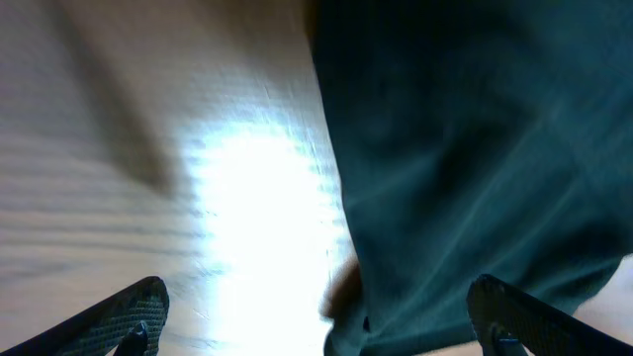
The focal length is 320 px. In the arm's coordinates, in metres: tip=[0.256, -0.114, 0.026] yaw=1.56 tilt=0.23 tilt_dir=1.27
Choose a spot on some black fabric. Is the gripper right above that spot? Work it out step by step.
Black fabric: at (478, 88)
Spot straight below the gripper: (296, 218)
Offset right in the image ≈ 0.065 m
Offset up in the image ≈ 0.049 m
Image right, in the arm's axes = (cos(yaw), sin(yaw)) = (cos(1.56), sin(1.56)) = (0.011, 1.000)
Image up, in the arm's axes = (-sin(yaw), cos(yaw)) = (-1.000, 0.011)
Move = offset right × image right + offset up × image up = 0.065 × (0.011, 1.000) + 0.049 × (-1.000, 0.011) = (-0.048, 0.066) m
Goal = tip + move = (0.256, -0.114) + (-0.048, 0.066) = (0.208, -0.048) m
Distance to move = √((-0.048)² + 0.066²) = 0.082 m
Lined up (within 0.02 m)? 0.082 ≥ 0.02, so no
